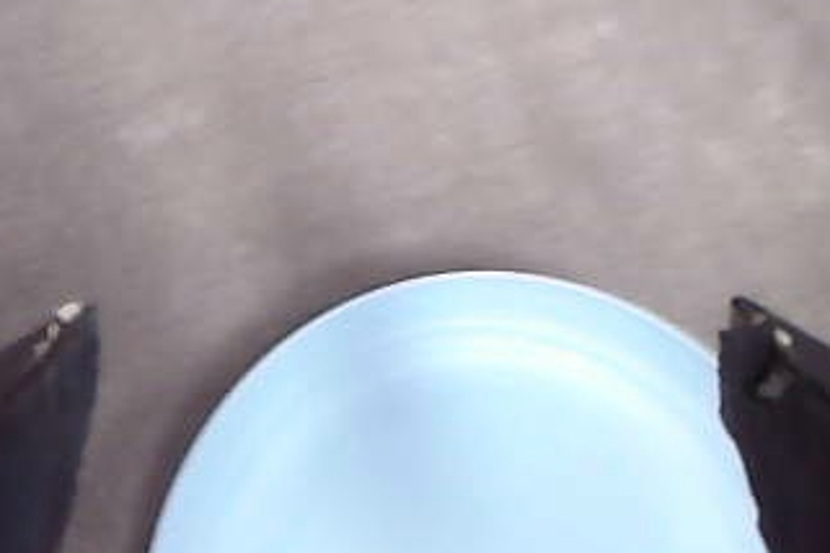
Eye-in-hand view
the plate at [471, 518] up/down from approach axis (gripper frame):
down 6 inches
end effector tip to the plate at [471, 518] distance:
9 inches
